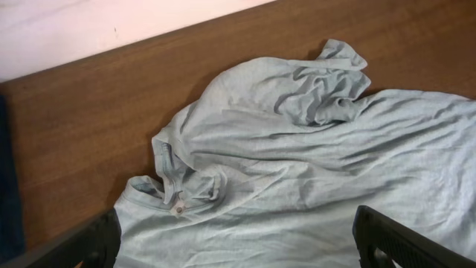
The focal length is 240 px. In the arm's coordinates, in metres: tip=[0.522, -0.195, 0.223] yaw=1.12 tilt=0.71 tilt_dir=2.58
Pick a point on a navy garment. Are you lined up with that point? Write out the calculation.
Navy garment: pixel (12, 239)
Spot straight below the gripper: (221, 202)
Error right in the picture ≈ -0.233 m
Error up in the picture ≈ -0.042 m
Picture right, in the arm's axes = (cos(yaw), sin(yaw)) = (cos(1.12), sin(1.12)) = (0.436, 0.900)
Picture up, in the arm's axes = (-sin(yaw), cos(yaw)) = (-0.900, 0.436)
Move = error right × picture right + error up × picture up = -0.233 × (0.436, 0.900) + (-0.042) × (-0.900, 0.436) = (-0.064, -0.228) m
New position = tip + move = (0.522, -0.195) + (-0.064, -0.228) = (0.458, -0.423) m
Distance to move = √((-0.064)² + (-0.228)²) = 0.237 m
Lined up (within 0.02 m)? 0.237 ≥ 0.02, so no
